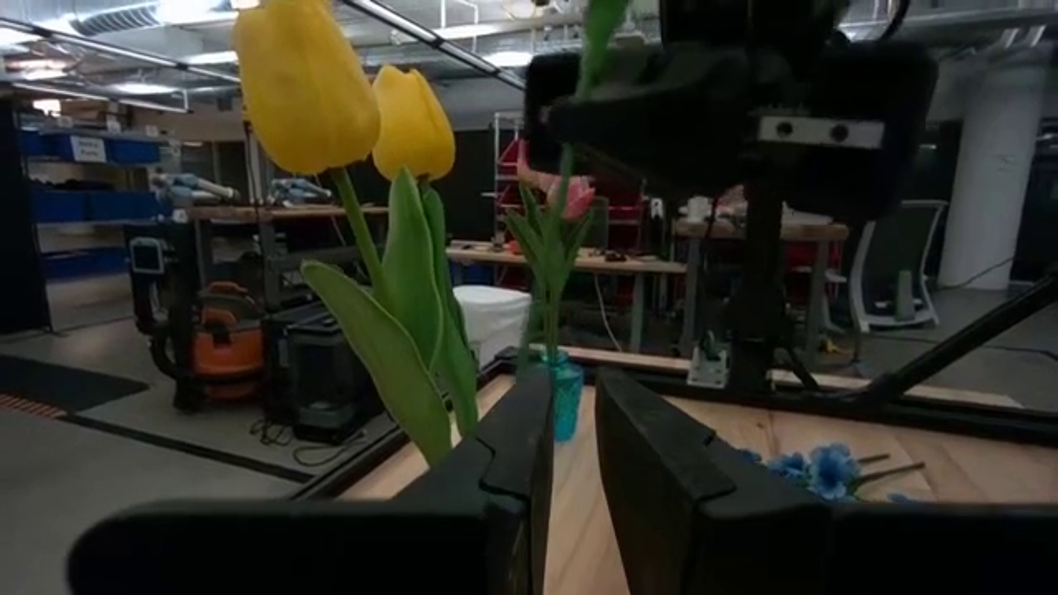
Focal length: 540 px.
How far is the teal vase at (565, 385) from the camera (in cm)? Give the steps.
Physical size ~ 10.0 cm
Endpoints: (560, 351), (573, 434)
Size in pixels = sqrt((573 - 560)**2 + (434 - 351)**2) = 84 px
Depth = focal length * physical size / size in pixels = 540 * 10.0 / 84 = 64.3 cm
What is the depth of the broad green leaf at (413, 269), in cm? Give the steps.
Physical size ~ 1.8 cm
Endpoints: (385, 274), (434, 266)
Size in pixels = sqrt((434 - 385)**2 + (274 - 266)**2) = 50 px
Depth = focal length * physical size / size in pixels = 540 * 1.8 / 50 = 19.4 cm
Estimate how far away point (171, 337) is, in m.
2.62
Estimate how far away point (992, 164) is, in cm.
358.1
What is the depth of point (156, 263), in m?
3.30
